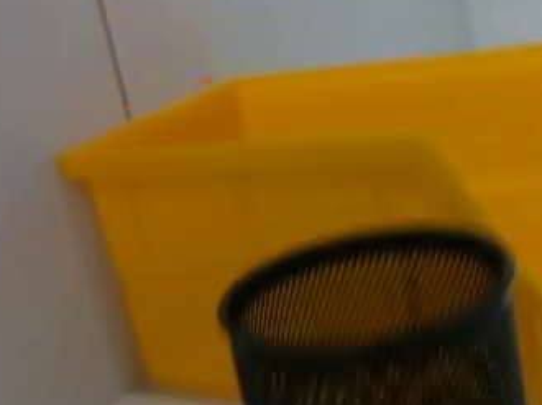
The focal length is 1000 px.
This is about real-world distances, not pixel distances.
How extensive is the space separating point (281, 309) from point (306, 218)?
0.087 metres

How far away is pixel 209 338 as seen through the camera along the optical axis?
1.452 ft

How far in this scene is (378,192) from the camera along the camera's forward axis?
13.92 inches

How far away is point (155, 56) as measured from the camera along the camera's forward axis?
49.7 cm

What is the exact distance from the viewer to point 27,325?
1.408 ft

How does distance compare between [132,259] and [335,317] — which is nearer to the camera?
[335,317]

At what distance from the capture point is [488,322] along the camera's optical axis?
0.243 m

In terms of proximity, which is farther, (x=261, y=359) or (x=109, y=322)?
(x=109, y=322)

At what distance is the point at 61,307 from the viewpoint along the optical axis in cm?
44.5

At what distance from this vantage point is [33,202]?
43.3cm

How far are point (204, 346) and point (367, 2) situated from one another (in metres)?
0.311

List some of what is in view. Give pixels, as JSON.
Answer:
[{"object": "yellow bin", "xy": [349, 228]}]

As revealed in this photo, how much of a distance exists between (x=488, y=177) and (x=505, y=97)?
39 mm

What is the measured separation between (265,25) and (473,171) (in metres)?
0.170

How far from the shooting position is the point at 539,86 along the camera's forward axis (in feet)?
1.410

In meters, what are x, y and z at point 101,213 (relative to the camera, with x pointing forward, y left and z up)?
(0.450, 0.076, -0.005)

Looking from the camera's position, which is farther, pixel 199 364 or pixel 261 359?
pixel 199 364

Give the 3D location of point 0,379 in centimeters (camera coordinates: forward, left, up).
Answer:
(41.7, 11.2, -7.4)
